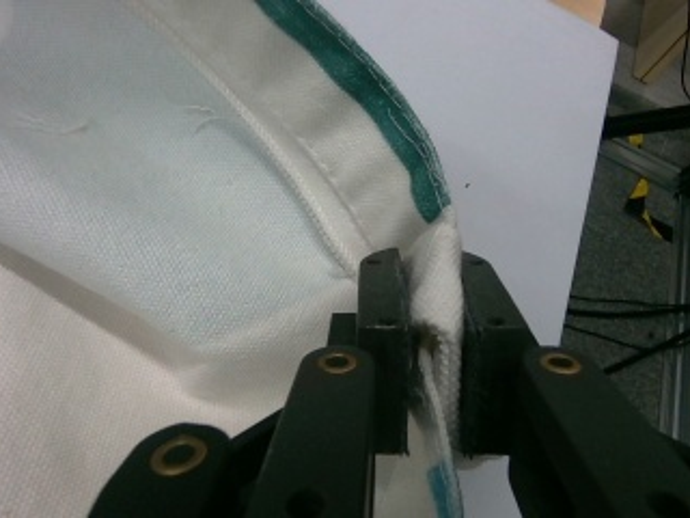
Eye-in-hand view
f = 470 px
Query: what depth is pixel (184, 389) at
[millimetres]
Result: ~126 mm
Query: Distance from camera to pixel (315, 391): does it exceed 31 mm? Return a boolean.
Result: True
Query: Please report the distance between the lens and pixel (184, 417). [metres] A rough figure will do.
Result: ~0.12 m
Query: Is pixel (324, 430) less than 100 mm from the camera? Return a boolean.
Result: True
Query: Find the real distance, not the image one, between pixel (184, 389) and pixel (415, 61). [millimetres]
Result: ~180 mm
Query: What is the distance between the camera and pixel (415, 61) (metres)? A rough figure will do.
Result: ~0.22 m
